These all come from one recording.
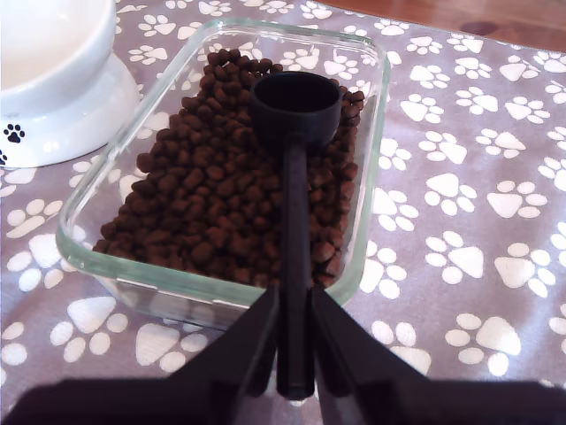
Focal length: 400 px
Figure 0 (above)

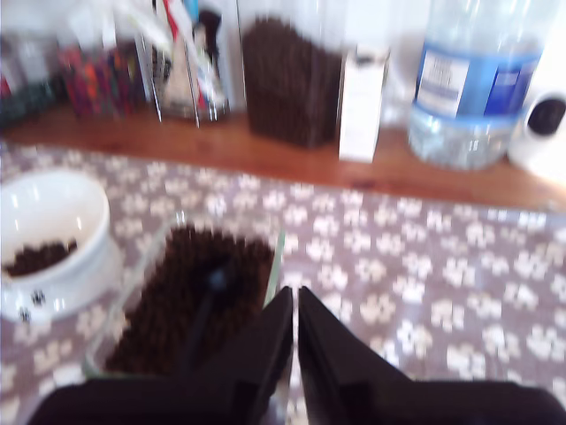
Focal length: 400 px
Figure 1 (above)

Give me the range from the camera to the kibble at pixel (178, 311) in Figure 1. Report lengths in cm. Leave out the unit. 32.0
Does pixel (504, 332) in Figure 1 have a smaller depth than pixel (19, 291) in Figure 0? Nope.
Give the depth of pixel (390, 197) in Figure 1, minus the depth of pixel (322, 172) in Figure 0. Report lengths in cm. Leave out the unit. 33.2
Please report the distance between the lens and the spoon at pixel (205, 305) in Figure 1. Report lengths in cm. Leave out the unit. 32.9
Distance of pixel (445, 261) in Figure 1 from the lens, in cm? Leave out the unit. 42.7
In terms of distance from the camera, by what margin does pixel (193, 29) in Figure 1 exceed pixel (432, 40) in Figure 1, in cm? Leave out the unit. 8.4
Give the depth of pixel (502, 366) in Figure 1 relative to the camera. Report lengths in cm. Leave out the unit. 32.7
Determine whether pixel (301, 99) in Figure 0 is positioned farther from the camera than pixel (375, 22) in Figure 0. Nope.
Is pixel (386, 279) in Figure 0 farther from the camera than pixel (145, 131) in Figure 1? Nope.
